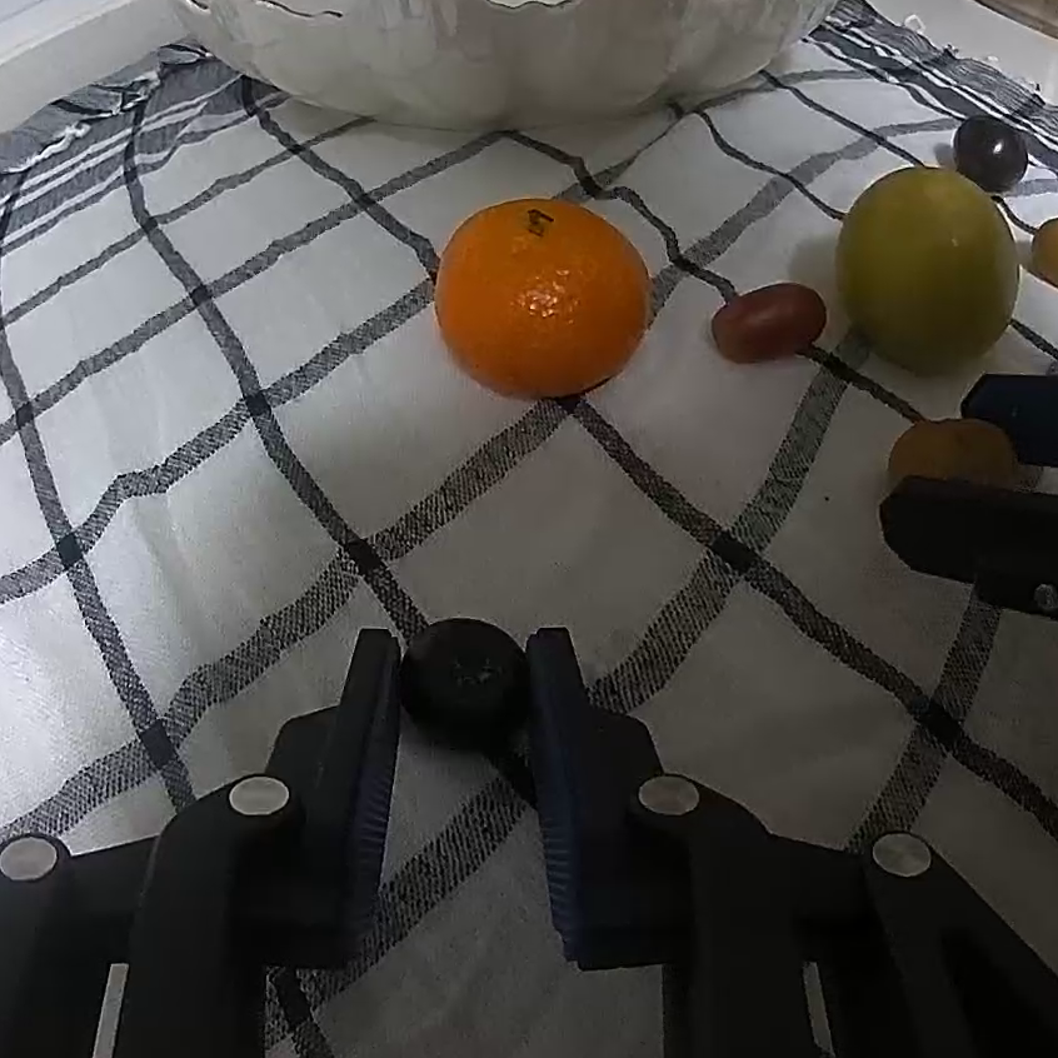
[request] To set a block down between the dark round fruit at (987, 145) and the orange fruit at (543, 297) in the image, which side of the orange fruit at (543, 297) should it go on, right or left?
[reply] Right
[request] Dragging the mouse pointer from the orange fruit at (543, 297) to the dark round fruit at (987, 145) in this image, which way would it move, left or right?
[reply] Right
